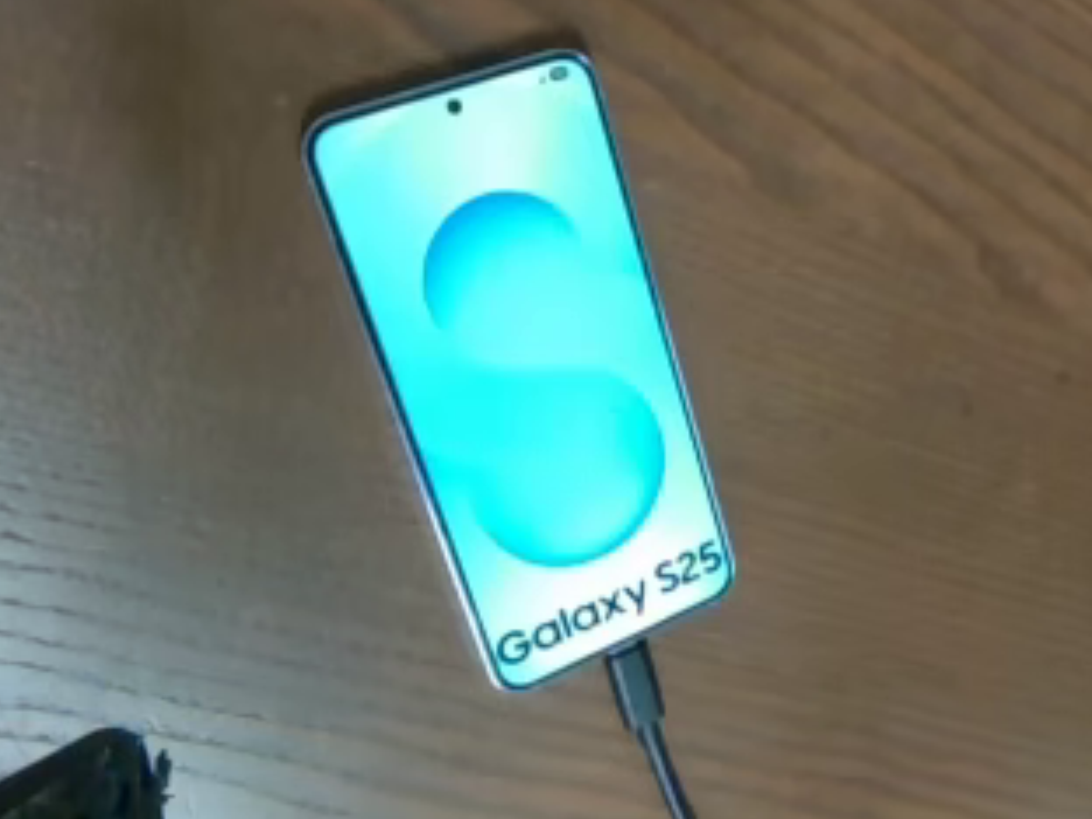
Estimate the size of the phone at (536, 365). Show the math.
Real span ≈ 14.5 cm
Edges: (437, 81), (632, 639)
Apparent span = √((632 - 437)² + (639 - 81)²) = 591 px
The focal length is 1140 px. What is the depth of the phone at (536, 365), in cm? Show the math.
Distance = focal length × real span / apparent span = 1140 × 14.5 / 591 = 28.0 cm
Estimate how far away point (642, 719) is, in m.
0.31
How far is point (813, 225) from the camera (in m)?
0.31
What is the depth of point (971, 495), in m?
0.35
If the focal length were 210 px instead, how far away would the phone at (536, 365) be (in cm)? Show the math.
Distance = focal length × real span / apparent span = 210 × 14.5 / 591 = 5.2 cm
